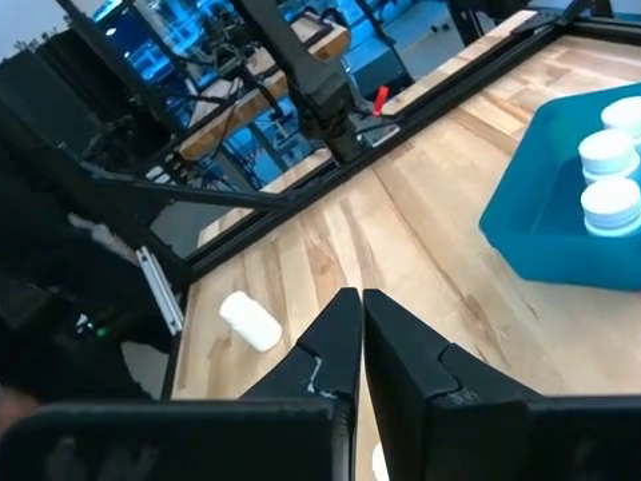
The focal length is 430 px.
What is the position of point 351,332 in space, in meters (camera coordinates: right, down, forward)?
(0.006, 0.017, 0.080)

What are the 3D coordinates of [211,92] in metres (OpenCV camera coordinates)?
(-0.487, -0.662, 1.947)

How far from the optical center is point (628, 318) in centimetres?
30.8

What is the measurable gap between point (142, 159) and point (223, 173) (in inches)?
15.70

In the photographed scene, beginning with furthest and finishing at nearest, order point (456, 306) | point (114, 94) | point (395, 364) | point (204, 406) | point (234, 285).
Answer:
1. point (114, 94)
2. point (234, 285)
3. point (456, 306)
4. point (395, 364)
5. point (204, 406)

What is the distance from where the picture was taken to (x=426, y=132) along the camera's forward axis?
2.207 ft

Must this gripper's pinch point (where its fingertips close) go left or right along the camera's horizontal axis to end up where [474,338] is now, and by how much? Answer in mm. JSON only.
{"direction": "right", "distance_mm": 120}

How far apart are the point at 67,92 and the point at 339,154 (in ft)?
11.369

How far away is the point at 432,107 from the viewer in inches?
26.96

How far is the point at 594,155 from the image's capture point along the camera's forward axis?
13.18 inches

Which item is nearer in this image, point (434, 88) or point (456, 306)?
point (456, 306)

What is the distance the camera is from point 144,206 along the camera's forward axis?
69.7 cm

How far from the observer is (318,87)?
62.1cm

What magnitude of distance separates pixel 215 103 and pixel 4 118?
1.305 meters

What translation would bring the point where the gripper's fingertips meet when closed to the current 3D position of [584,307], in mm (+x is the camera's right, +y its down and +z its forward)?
(193, 35, 223)

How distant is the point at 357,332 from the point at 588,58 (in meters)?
0.652

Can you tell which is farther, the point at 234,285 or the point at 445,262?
the point at 234,285

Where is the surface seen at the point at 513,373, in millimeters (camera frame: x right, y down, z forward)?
(148, 101, 328)

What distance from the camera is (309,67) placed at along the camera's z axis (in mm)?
617

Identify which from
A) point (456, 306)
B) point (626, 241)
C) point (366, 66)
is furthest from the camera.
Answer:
point (366, 66)

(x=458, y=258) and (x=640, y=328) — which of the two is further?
(x=458, y=258)

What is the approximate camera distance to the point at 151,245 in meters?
0.720

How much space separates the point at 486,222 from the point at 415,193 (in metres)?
0.211

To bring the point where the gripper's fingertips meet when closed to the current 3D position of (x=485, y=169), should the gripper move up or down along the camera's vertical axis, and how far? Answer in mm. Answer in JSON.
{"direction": "up", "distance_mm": 105}

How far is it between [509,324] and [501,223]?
0.288ft

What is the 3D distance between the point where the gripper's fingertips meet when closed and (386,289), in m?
0.373

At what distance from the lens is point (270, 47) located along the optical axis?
607 mm
